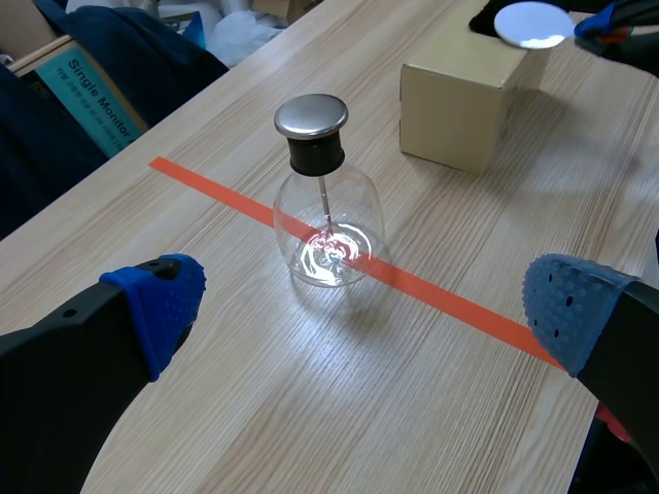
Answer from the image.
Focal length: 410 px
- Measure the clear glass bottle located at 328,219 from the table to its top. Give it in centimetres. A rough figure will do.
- ~15 cm
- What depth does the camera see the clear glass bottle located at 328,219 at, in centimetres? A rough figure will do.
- ~31 cm
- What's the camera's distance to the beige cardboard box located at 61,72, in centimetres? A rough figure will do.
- ~52 cm
